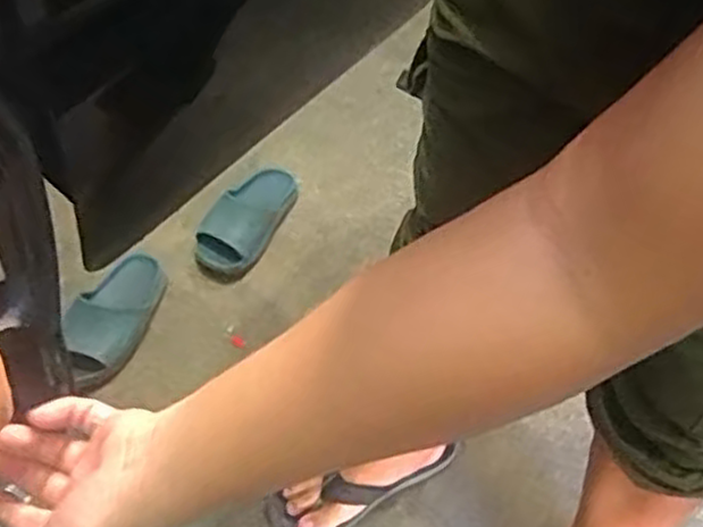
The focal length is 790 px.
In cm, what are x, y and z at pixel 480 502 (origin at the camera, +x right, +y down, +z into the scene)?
(17.7, 32.6, 107.0)

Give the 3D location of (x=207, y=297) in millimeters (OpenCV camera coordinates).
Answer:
(-235, 55, 1298)

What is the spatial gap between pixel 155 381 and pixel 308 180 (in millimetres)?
498

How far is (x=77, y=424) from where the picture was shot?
0.500 meters

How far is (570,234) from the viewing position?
0.286m

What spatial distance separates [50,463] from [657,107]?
42.2 cm

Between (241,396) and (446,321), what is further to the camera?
(241,396)

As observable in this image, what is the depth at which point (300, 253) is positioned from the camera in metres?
1.359

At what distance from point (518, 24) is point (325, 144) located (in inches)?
40.49

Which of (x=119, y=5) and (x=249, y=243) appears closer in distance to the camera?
(x=119, y=5)

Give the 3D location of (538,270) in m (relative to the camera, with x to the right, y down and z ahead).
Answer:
(0.071, 0.003, 0.298)

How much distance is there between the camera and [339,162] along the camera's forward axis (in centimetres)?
153.8

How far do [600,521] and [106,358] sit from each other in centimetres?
73.8

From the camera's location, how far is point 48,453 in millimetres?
500

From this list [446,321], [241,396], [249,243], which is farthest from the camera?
[249,243]

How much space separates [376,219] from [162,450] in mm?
1037

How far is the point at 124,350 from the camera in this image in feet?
3.941

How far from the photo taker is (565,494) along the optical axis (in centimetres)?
106.3

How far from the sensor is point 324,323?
0.361m

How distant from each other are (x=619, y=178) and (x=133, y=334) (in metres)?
1.054

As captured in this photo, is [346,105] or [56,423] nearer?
[56,423]

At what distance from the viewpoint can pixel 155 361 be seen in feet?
4.004

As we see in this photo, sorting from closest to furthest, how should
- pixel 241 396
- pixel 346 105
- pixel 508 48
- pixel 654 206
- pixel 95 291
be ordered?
pixel 654 206
pixel 241 396
pixel 508 48
pixel 95 291
pixel 346 105
